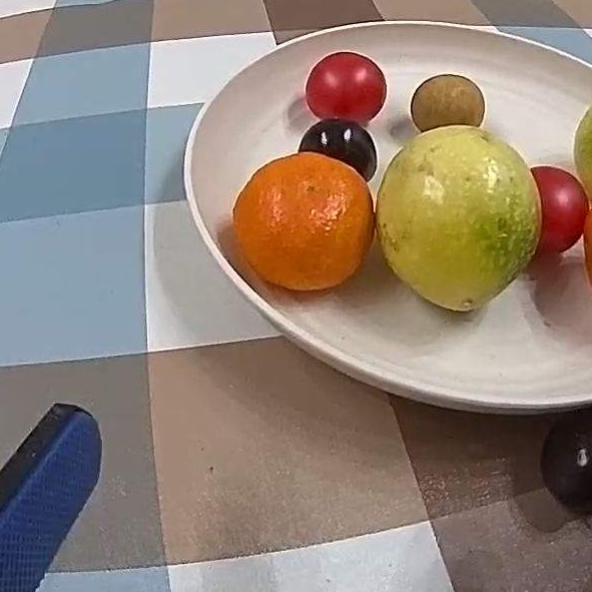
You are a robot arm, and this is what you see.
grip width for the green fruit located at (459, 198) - 2 in
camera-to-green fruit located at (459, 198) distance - 7 in
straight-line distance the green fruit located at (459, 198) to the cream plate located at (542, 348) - 3 in
